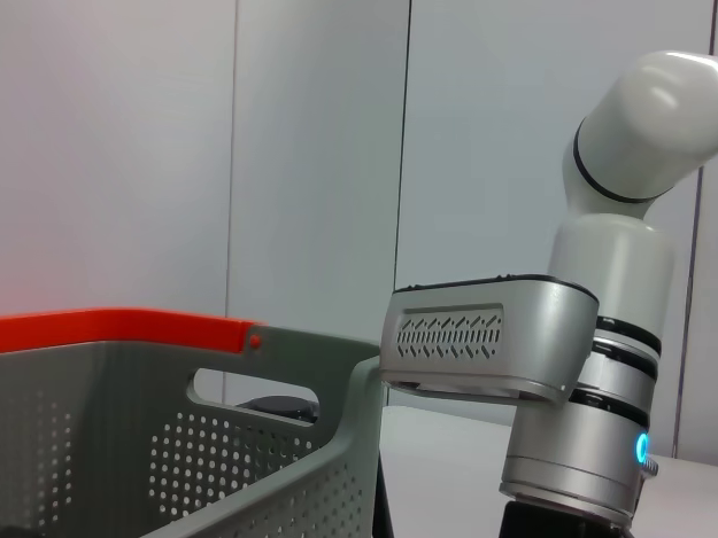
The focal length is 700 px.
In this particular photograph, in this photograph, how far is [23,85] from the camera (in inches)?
18.95

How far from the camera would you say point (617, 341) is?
1.040ft

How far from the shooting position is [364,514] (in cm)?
37.4

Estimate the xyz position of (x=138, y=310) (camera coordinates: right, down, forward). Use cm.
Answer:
(-16.4, 3.1, 52.0)

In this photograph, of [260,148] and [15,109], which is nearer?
[15,109]

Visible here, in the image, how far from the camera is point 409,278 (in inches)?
39.23

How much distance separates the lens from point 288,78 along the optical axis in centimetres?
74.9

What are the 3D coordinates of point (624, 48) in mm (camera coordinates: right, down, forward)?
(322, -269, 865)

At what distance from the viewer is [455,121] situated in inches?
37.82

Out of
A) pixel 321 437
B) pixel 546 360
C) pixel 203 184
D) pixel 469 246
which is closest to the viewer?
pixel 546 360

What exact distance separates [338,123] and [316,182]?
0.087m

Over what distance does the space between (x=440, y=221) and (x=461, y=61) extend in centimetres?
21.8

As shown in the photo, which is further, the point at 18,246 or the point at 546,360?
the point at 18,246

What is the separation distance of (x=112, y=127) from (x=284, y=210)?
0.242 meters

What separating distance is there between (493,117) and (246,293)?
0.435 meters

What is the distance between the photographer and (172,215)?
612 millimetres

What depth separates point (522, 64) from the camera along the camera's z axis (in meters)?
0.920

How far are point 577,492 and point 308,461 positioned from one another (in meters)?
0.115

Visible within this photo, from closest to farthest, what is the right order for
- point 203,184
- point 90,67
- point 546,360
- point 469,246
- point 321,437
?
point 546,360 → point 321,437 → point 90,67 → point 203,184 → point 469,246

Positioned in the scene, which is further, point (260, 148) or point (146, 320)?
point (260, 148)

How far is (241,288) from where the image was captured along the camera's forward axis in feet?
2.303

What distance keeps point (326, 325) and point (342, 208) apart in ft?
0.482

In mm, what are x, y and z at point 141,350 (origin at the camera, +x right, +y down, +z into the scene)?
(-160, 60, 516)
